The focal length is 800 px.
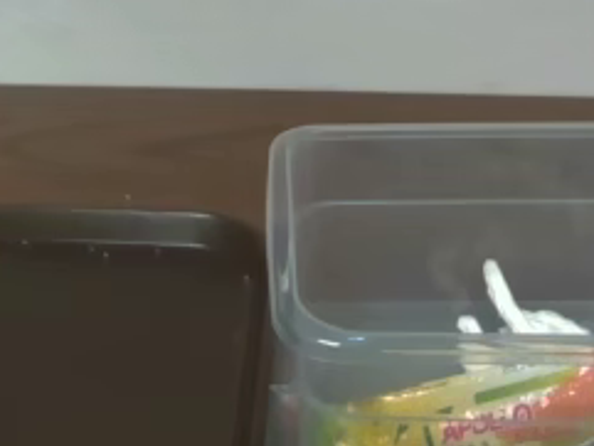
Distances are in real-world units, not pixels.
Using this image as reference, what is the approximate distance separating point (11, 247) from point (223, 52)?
256 mm

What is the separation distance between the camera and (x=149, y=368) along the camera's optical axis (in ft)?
1.153

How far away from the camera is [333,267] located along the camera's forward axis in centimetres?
35.3

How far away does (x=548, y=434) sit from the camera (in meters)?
0.281

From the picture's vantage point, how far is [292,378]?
0.338 m

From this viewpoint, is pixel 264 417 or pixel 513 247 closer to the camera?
pixel 264 417

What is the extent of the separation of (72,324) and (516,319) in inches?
7.85

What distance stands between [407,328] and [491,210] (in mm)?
67

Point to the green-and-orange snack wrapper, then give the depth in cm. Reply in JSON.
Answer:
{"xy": [501, 417], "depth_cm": 29.0}

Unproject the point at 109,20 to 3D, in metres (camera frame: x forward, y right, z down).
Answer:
(0.603, -0.145, -0.156)

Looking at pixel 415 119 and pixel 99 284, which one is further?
pixel 415 119

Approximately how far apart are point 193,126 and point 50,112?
11.2 centimetres

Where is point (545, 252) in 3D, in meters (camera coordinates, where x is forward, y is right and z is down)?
(0.359, 0.107, 0.013)

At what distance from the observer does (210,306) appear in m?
0.388

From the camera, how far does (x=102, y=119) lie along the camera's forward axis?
0.576 meters

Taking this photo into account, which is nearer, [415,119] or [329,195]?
[329,195]

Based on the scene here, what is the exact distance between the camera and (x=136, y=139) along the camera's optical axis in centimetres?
54.9

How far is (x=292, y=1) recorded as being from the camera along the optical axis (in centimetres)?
59.0
